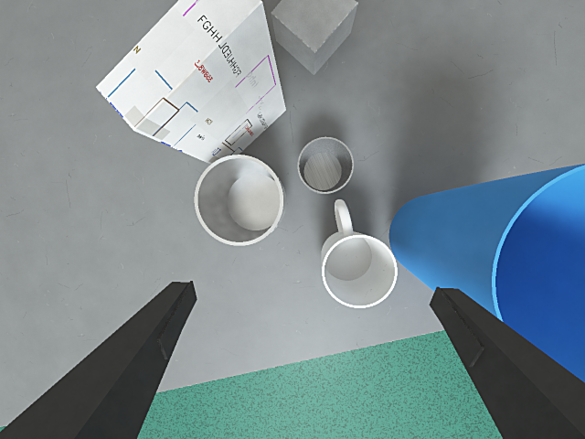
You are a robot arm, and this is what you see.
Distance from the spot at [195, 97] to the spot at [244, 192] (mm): 150 millimeters
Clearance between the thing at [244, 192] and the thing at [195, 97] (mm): 16 millimeters
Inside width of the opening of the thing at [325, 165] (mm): 58 millimeters
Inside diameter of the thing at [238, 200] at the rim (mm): 84 millimeters
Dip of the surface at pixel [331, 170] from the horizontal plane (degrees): 0 degrees
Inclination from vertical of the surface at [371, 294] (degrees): 2 degrees
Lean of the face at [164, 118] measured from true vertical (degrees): 0 degrees
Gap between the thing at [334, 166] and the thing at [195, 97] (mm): 60 millimeters
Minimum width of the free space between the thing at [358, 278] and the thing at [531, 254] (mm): 17 millimeters
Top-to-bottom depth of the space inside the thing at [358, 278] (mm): 69 millimeters
